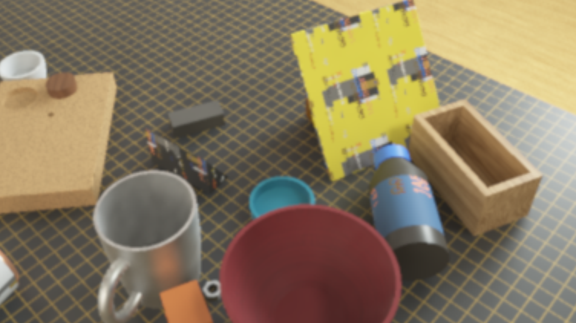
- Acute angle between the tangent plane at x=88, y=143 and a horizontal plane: 0°
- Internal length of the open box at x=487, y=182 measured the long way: 3.5 inches
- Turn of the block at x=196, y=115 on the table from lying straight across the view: 21°
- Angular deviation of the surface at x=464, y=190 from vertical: 0°
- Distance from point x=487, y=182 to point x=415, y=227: 4.7 inches
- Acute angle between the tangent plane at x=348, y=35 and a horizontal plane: 56°
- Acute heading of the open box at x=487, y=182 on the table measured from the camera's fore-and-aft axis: 22°
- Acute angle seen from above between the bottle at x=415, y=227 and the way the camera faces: 1°
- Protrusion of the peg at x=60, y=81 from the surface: 0.4 inches
